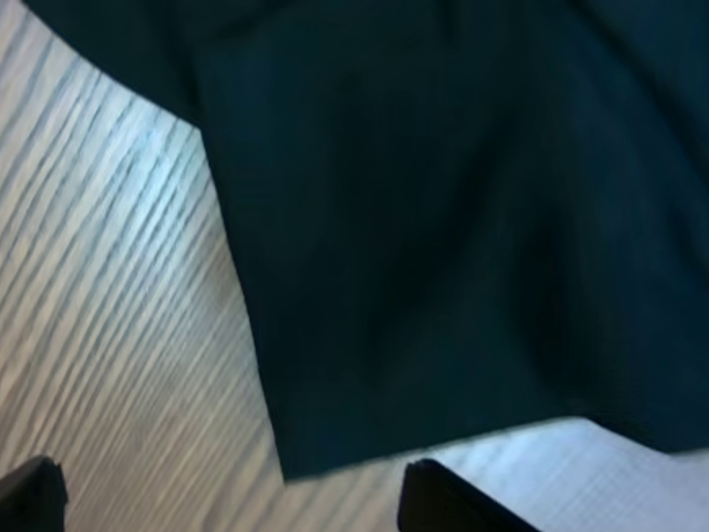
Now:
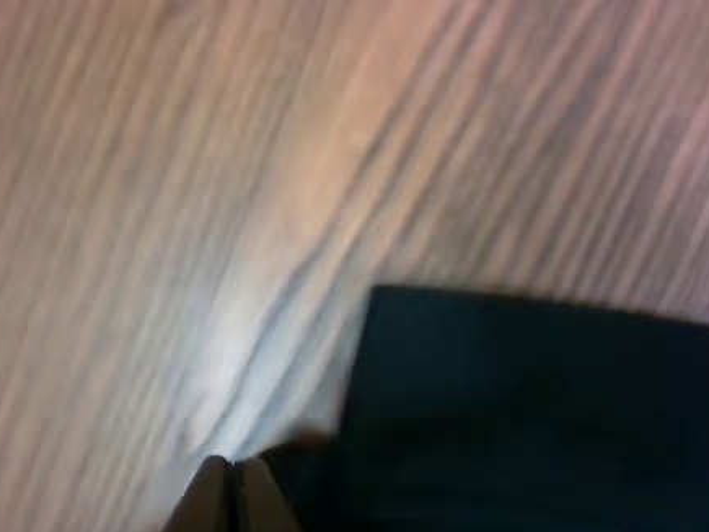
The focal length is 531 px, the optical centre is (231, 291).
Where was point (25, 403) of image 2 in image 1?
out of view
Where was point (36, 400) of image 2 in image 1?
out of view
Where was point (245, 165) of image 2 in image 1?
out of view
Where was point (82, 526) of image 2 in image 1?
out of view
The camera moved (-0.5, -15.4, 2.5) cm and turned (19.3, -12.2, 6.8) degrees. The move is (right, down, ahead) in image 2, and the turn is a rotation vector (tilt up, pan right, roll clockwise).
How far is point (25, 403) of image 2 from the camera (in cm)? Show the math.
Same point in image 1: out of view, so can't triangulate
Depth by eye ≈ 19.1 cm
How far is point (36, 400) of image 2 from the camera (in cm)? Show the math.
Same point in image 1: out of view, so can't triangulate
Depth by eye ≈ 19.0 cm
